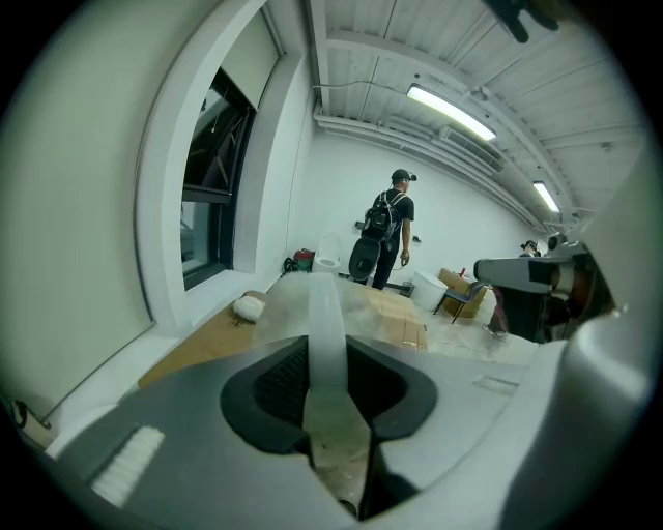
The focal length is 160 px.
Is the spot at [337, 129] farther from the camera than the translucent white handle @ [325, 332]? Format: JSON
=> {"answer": true}
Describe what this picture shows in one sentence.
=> A fisheye view from a gripper shows its black jaws around a translucent white handle, with a person in a black cap and backpack standing in a white room with a window, cardboard and ceiling lights.
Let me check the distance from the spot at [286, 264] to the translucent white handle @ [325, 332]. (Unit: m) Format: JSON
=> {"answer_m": 2.50}
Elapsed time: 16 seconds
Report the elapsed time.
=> 16 seconds
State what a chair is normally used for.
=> Sitting on
